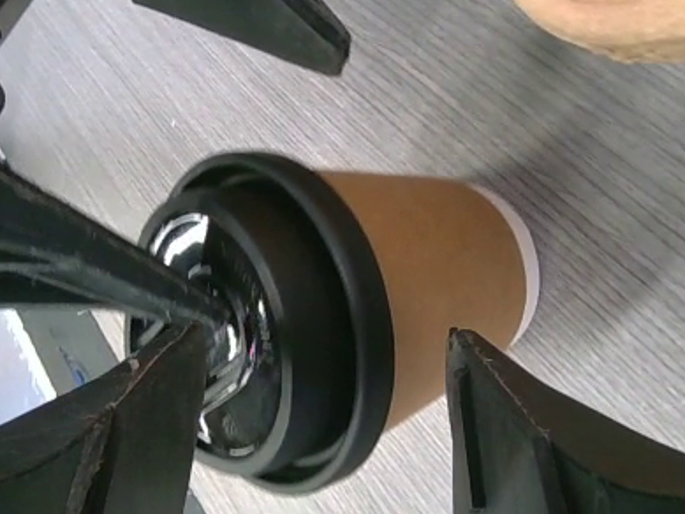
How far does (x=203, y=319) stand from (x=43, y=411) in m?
0.07

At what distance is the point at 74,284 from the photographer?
0.492ft

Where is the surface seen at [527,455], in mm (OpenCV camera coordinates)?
(23, 25, 86)

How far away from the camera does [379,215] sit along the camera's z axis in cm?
16.2

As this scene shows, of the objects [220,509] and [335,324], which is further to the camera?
[220,509]

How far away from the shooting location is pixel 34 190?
13.1 centimetres

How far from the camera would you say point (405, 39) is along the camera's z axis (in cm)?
24.2

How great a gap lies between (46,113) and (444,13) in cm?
34.8

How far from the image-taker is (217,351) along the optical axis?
0.541 ft

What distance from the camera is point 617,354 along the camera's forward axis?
0.20m

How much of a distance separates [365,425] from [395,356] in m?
0.02

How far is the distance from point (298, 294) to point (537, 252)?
0.327ft

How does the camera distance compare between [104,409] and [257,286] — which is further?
[257,286]

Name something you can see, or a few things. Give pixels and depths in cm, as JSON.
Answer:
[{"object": "takeout coffee", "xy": [384, 279], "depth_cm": 15.2}]

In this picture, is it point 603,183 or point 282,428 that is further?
point 603,183

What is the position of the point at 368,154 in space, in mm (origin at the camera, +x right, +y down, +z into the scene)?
(10, -39, 263)

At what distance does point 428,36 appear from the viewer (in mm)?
235

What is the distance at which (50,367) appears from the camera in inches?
21.03
